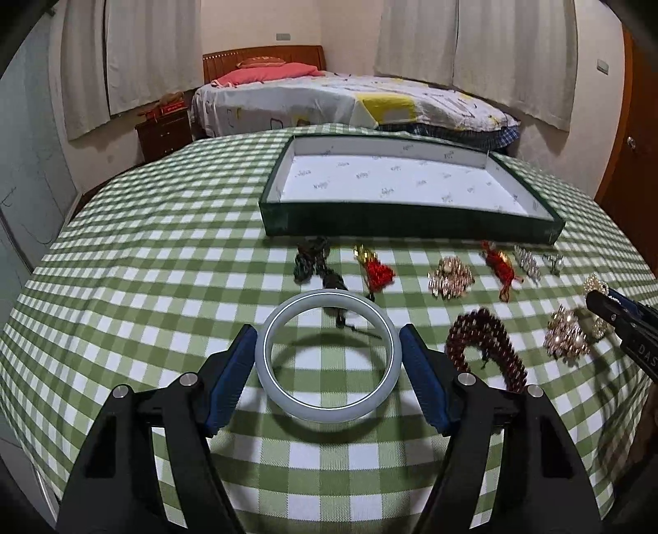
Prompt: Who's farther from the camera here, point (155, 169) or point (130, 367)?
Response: point (155, 169)

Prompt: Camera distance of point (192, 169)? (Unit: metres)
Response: 0.353

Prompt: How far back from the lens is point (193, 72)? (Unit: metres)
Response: 1.498

